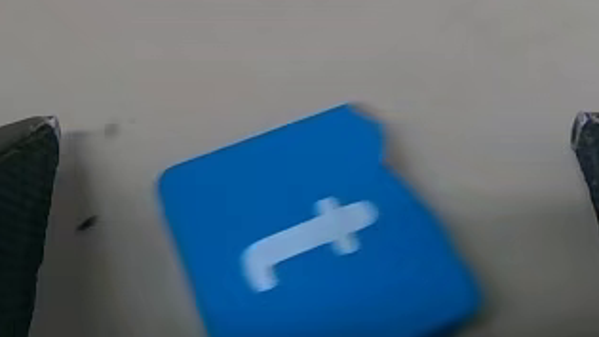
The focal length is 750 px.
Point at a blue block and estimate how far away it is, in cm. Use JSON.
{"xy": [322, 267], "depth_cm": 8.7}
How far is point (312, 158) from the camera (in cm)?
9.4
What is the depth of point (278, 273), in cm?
8.6
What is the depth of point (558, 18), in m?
0.113
